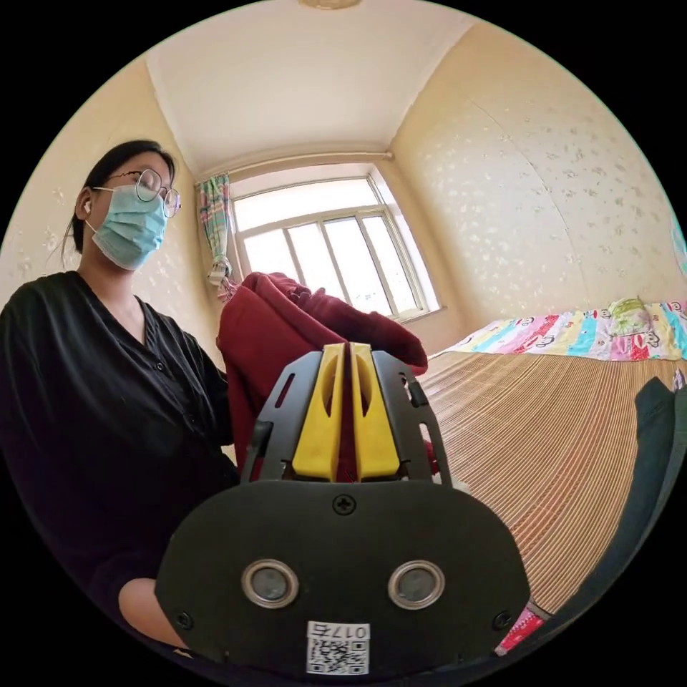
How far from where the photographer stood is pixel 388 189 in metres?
2.129

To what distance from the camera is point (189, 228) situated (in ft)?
5.132

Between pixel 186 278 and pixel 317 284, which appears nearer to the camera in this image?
pixel 186 278

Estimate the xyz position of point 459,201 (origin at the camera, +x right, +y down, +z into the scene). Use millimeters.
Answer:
(1264, -1600, 1590)

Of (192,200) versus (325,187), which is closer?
(192,200)

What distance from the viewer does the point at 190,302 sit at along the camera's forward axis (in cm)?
143.3

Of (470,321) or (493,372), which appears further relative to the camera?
(470,321)

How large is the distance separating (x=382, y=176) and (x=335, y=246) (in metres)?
1.295

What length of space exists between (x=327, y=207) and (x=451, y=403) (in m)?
2.673

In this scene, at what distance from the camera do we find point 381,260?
91.66 inches

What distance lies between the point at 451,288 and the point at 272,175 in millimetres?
2740

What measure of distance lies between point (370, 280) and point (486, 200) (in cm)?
155.6

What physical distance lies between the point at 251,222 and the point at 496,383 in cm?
291.8

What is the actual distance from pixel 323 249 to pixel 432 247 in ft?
4.464

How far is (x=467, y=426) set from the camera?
22.77 inches

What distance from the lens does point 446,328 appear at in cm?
213.5

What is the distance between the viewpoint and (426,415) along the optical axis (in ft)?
0.246

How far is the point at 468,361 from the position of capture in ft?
3.632

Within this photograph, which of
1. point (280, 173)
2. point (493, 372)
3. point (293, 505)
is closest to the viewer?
point (293, 505)

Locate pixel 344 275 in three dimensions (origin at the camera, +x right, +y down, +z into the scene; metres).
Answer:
(0.029, -0.862, 2.222)

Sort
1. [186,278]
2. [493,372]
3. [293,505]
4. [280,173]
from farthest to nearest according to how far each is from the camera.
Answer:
[280,173] > [186,278] > [493,372] > [293,505]

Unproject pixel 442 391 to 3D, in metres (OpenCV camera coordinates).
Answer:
(0.497, 0.203, 0.907)

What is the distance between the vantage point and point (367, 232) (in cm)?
230.9
